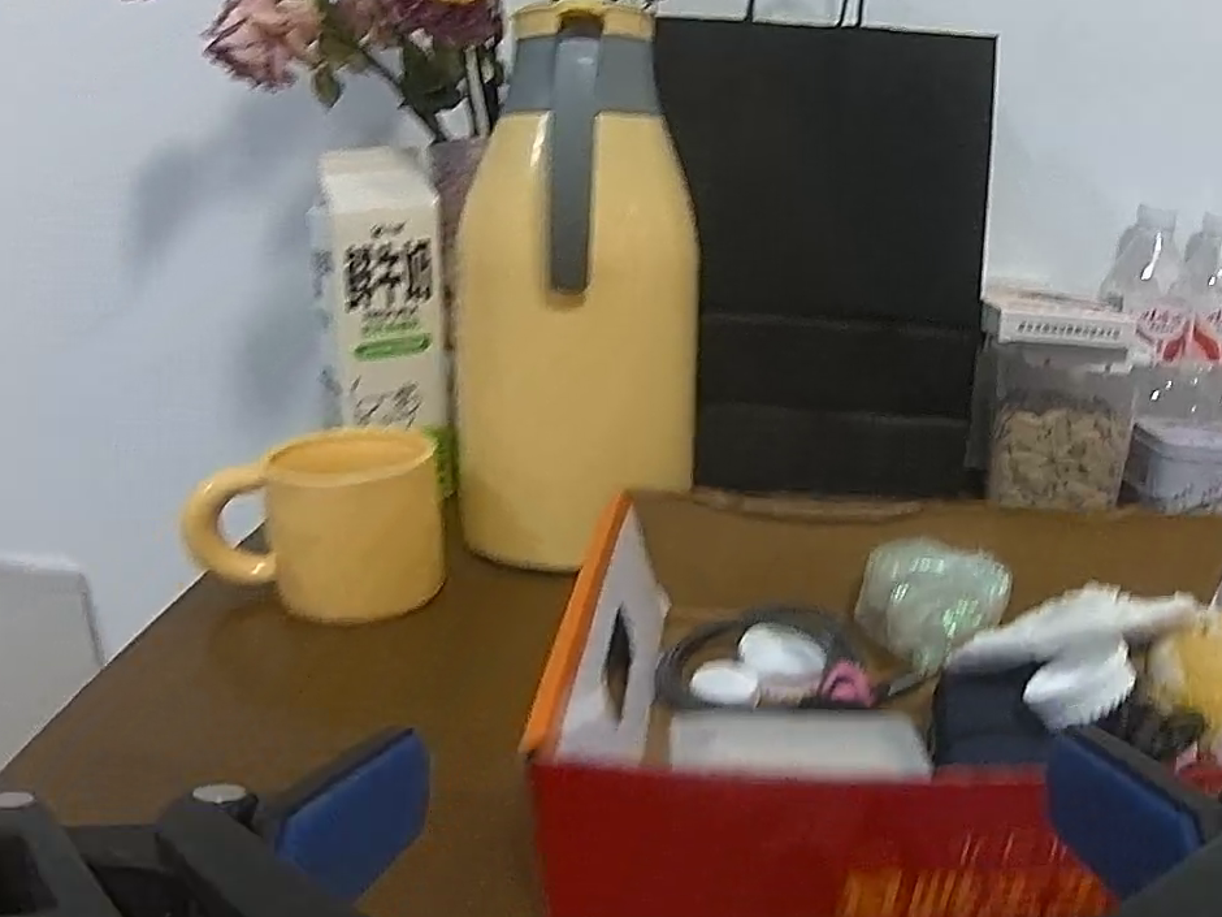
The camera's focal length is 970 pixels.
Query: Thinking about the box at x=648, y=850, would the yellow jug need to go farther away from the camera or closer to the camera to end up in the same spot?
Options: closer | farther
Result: closer
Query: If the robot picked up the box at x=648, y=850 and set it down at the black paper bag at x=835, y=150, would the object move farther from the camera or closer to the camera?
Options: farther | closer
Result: farther
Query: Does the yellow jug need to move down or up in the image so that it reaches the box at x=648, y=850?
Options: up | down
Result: down
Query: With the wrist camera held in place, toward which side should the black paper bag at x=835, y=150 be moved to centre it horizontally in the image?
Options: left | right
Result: left
